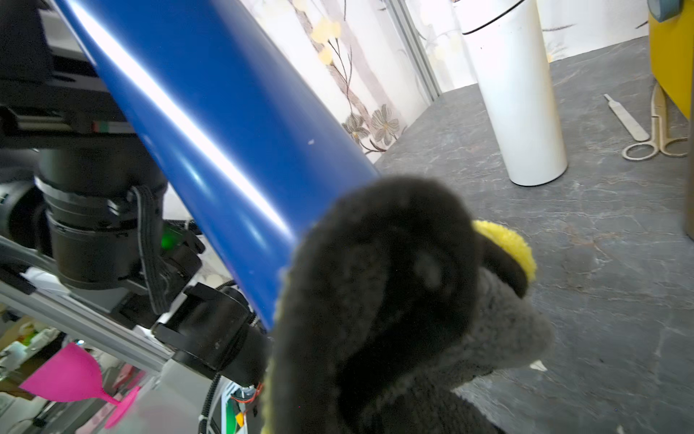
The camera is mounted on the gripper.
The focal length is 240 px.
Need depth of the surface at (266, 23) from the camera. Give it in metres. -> 0.576
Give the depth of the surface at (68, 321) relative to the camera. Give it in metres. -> 0.486
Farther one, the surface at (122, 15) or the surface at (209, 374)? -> surface at (209, 374)
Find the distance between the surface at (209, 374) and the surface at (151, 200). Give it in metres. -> 0.236
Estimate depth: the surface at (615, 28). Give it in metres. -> 0.443
